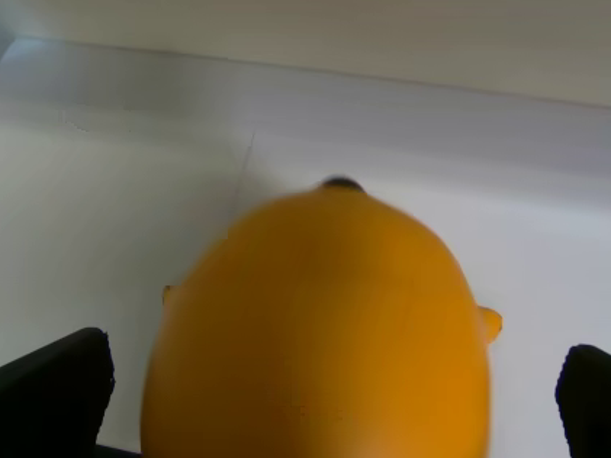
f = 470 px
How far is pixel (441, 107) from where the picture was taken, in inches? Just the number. 9.3
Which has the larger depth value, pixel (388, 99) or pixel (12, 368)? pixel (388, 99)
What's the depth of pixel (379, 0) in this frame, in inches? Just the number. 8.0
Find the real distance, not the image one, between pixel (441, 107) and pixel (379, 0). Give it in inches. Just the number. 2.5
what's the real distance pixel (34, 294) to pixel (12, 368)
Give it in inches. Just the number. 5.8
